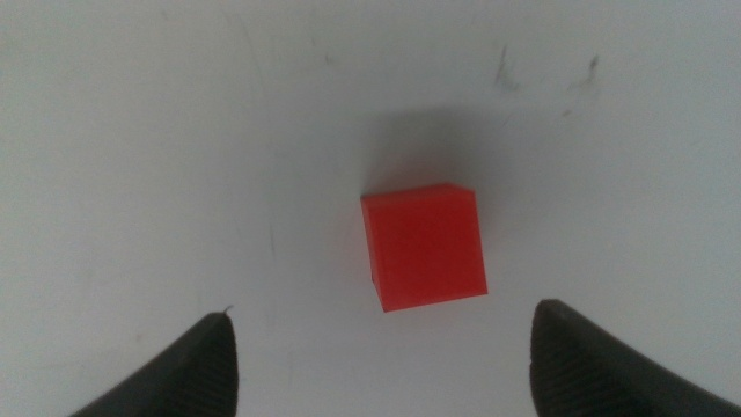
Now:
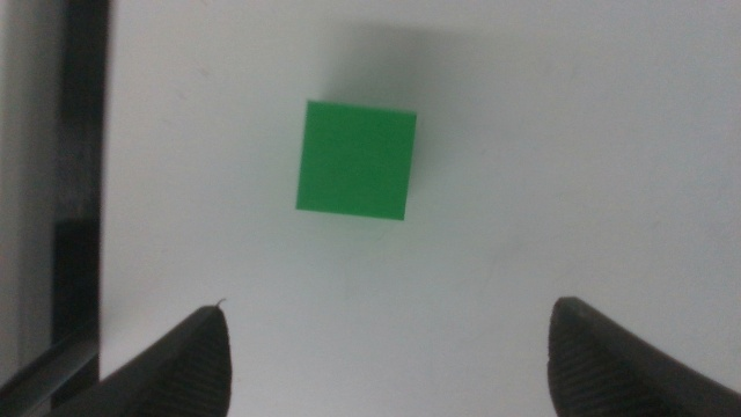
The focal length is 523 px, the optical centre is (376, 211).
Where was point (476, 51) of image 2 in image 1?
out of view
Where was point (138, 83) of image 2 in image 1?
out of view
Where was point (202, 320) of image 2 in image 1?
on the gripper
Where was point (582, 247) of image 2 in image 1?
[77, 38]
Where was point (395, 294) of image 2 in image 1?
out of view
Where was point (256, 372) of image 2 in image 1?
out of view
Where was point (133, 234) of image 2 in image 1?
out of view
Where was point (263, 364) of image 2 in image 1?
out of view
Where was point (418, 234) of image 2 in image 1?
out of view
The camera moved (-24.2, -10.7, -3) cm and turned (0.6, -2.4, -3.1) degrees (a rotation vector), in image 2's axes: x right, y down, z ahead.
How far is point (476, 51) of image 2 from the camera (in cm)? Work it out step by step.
In image 1: out of view, so can't triangulate
Estimated depth ~ 27.6 cm
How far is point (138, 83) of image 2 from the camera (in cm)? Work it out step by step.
In image 1: out of view, so can't triangulate
Estimated depth ~ 27.3 cm
